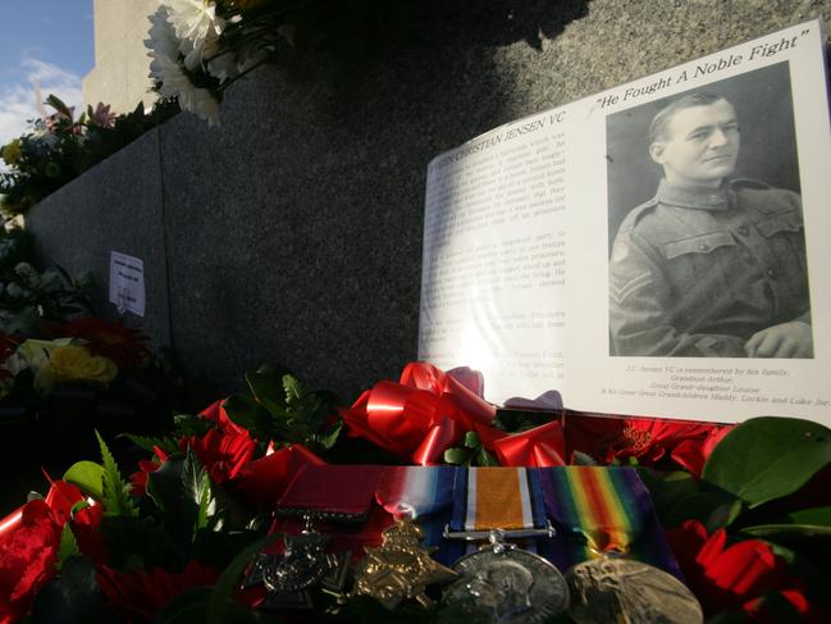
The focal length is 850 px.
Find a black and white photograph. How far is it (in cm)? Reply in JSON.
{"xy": [708, 224], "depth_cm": 41.0}
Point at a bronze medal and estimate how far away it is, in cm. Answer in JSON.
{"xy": [400, 568], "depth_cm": 29.7}
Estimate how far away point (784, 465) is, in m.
0.34
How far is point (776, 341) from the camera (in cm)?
38.3
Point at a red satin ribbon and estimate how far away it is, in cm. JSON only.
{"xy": [442, 420], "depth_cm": 42.8}
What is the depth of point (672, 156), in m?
0.42
